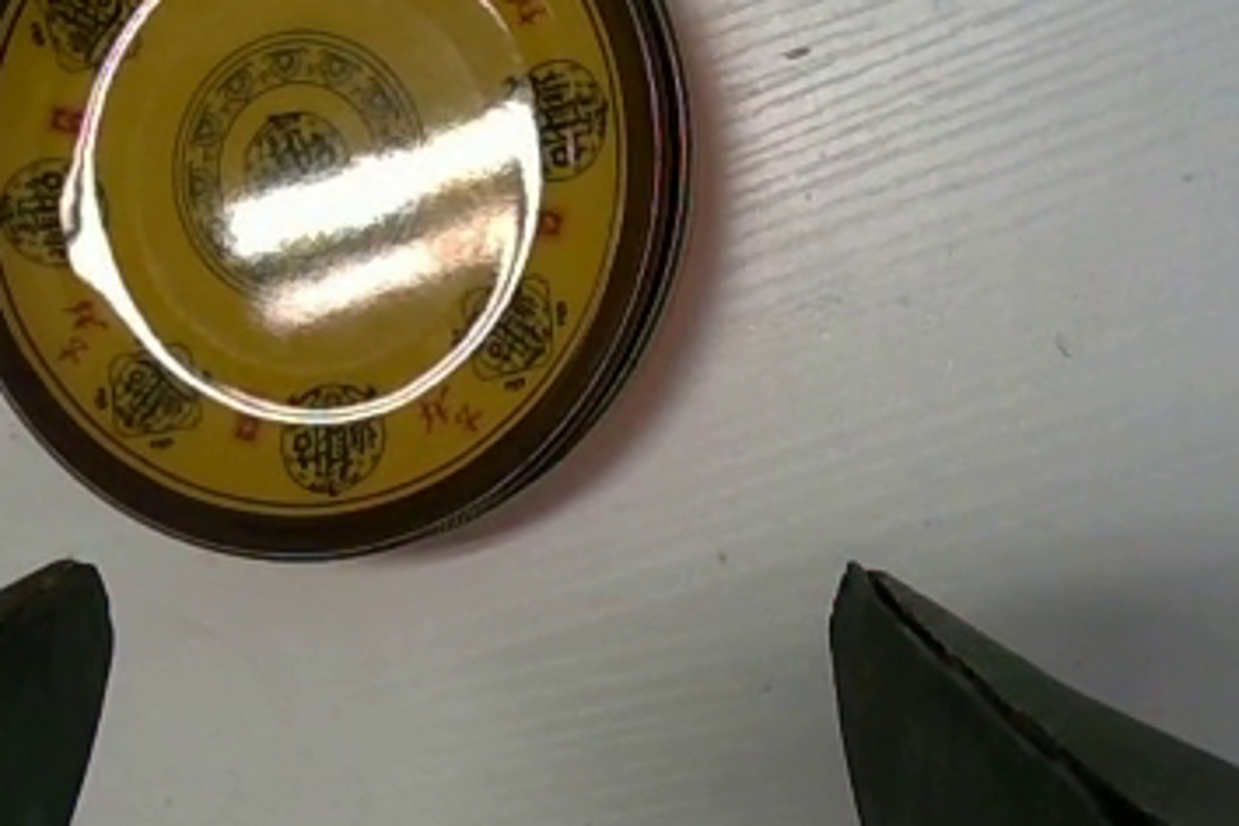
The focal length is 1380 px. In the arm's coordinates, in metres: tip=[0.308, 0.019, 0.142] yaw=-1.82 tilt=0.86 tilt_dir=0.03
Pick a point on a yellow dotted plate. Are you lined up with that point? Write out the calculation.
Yellow dotted plate: at (320, 110)
Going straight down, the gripper lands at: (700, 490)
Gap right in the picture ≈ -0.075 m
Gap up in the picture ≈ 0.075 m
Picture right, in the arm's axes = (cos(yaw), sin(yaw)) = (cos(-1.82), sin(-1.82)) = (-0.247, -0.969)
Picture up, in the arm's axes = (-sin(yaw), cos(yaw)) = (0.969, -0.247)
Move = gap right × picture right + gap up × picture up = -0.075 × (-0.247, -0.969) + 0.075 × (0.969, -0.247) = (0.091, 0.054) m
Target = tip + move = (0.308, 0.019) + (0.091, 0.054) = (0.399, 0.073) m
Distance to move = √(0.091² + 0.054²) = 0.106 m
Lined up (within 0.02 m)? 0.106 ≥ 0.02, so no
